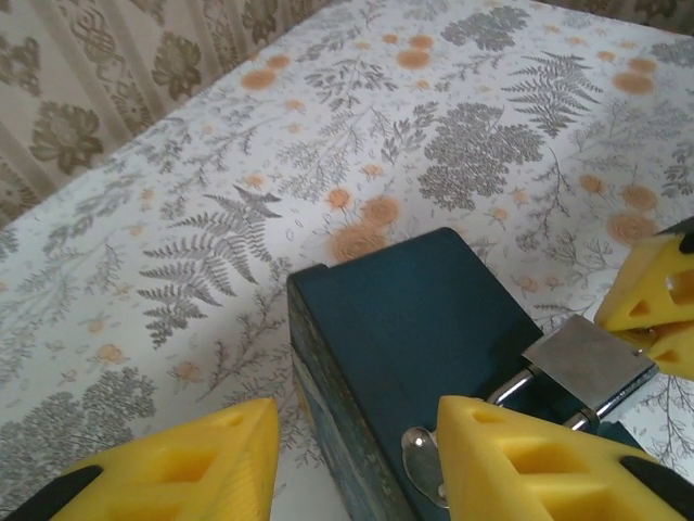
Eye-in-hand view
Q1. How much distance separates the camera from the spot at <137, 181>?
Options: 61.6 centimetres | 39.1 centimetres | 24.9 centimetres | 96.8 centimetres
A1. 39.1 centimetres

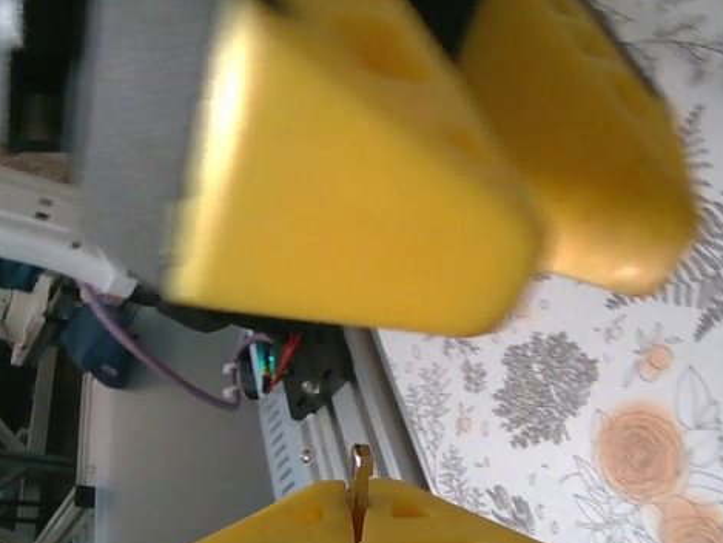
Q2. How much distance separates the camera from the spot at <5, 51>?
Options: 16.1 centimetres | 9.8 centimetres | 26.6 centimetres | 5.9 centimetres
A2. 9.8 centimetres

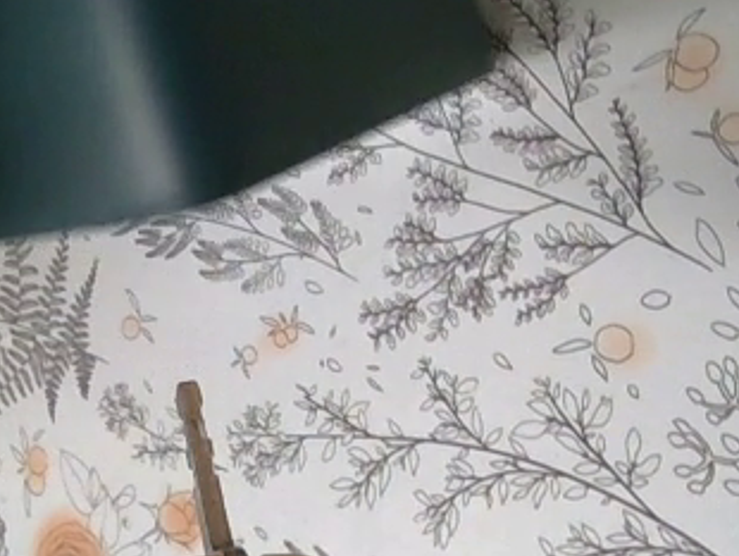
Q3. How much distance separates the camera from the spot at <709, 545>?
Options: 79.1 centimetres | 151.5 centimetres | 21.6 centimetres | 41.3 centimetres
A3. 21.6 centimetres

